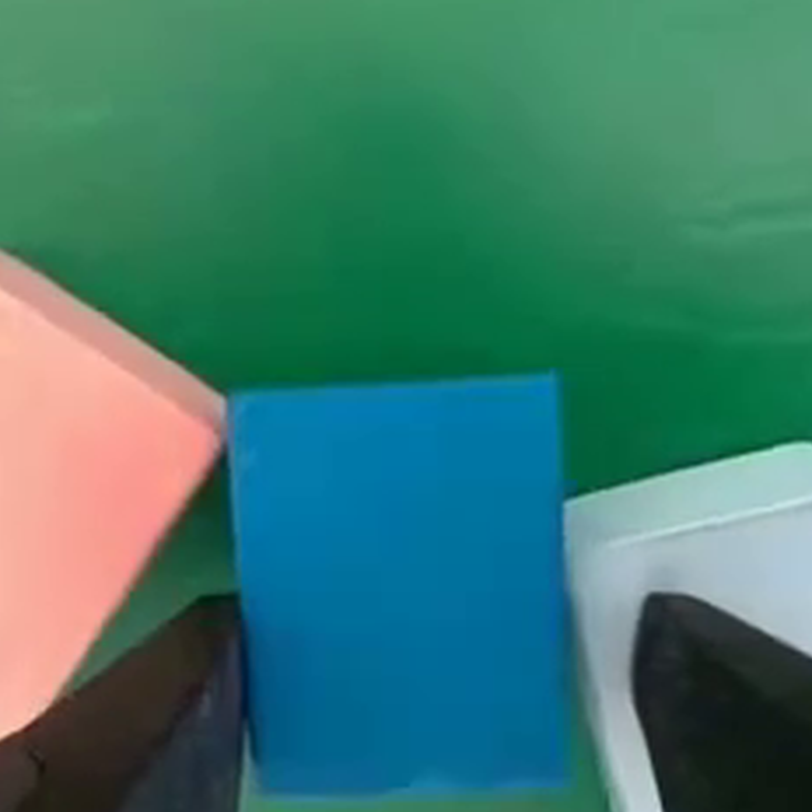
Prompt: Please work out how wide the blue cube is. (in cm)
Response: 2.7

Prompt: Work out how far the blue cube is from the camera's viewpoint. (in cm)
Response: 9.4

